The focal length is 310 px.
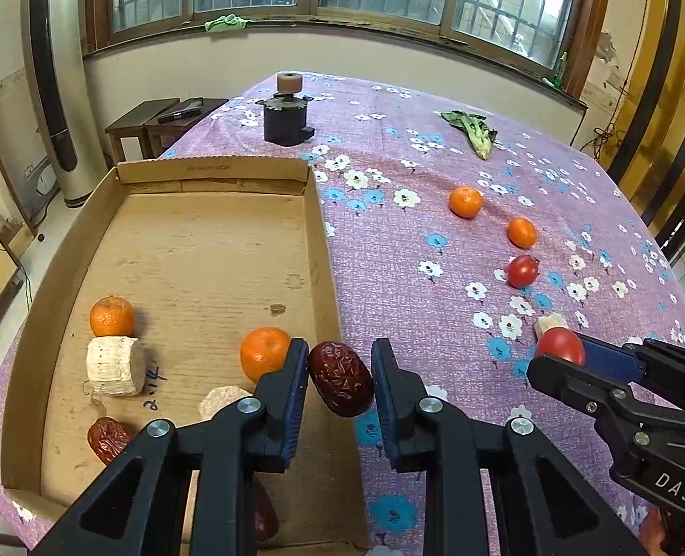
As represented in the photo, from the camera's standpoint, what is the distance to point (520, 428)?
0.213 feet

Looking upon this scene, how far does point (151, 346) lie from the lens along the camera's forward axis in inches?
6.55

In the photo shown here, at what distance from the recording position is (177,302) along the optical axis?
0.628 feet

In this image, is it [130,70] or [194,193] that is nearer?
[194,193]

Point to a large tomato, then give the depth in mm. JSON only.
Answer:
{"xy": [560, 345], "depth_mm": 116}

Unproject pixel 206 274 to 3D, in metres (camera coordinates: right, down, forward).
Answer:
(-0.101, -0.002, 0.212)

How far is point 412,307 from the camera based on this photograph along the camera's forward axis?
22.6 cm

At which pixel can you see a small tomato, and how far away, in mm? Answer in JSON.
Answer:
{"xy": [521, 271], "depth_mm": 239}

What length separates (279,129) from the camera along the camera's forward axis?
13.65 inches

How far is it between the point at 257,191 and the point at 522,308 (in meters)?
0.272

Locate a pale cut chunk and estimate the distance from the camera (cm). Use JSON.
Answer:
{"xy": [115, 366], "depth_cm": 12.5}

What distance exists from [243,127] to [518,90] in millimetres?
1306

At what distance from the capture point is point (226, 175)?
0.870ft

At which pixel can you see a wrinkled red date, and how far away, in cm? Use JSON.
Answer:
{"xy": [340, 378], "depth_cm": 10.9}

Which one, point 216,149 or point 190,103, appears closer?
point 216,149

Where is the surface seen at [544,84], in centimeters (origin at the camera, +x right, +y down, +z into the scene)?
(92.3, -86.8, 94.7)

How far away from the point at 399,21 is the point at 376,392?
1.512m

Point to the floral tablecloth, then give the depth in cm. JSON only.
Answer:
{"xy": [403, 152], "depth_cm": 38.6}

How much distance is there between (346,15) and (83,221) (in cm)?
142.1

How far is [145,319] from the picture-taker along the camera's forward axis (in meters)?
0.177

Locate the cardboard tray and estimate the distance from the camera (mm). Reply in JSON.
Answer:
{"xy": [326, 261], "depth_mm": 201}

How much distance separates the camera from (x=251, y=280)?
0.217 meters

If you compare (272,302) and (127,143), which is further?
(127,143)
